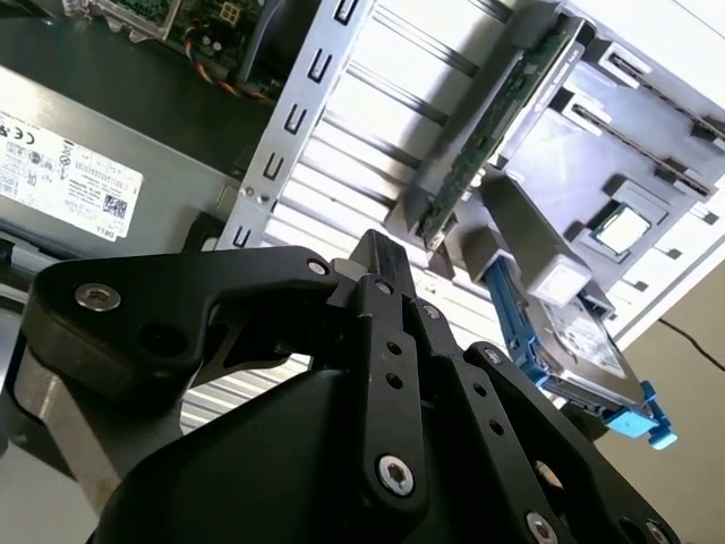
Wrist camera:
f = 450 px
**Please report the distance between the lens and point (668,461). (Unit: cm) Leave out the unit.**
183.1

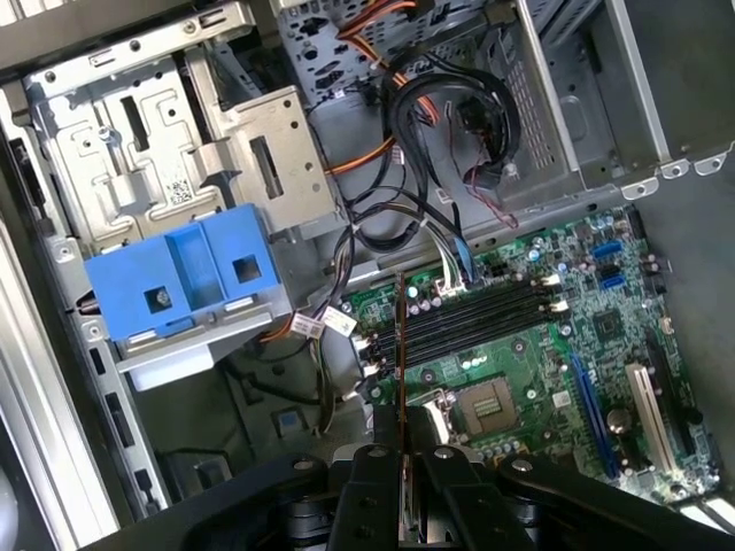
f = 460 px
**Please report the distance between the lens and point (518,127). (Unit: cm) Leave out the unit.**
26.5

